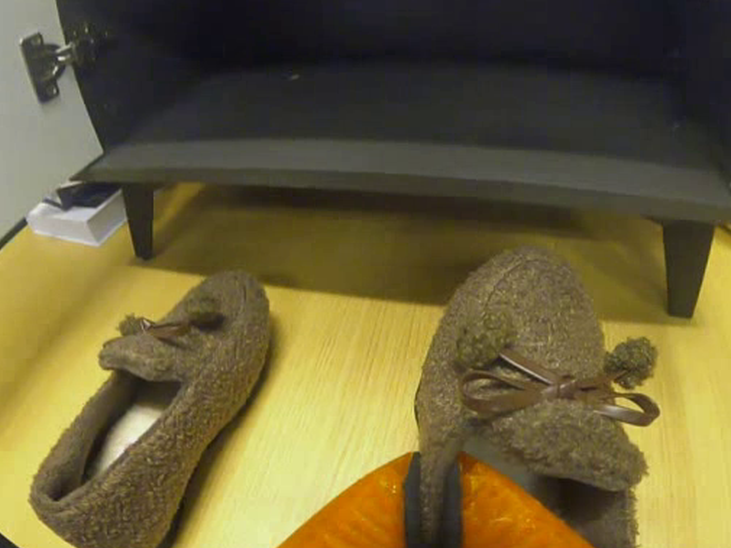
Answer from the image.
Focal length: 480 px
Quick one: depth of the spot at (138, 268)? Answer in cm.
about 39.5 centimeters
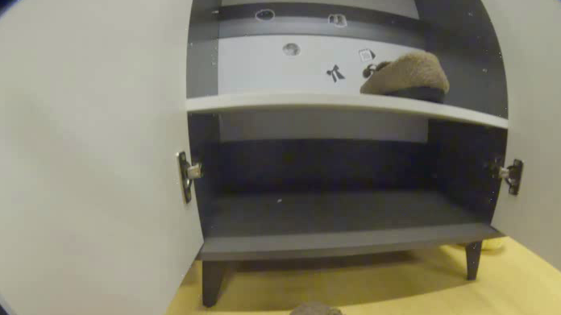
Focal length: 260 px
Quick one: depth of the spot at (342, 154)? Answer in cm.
about 54.4 centimeters
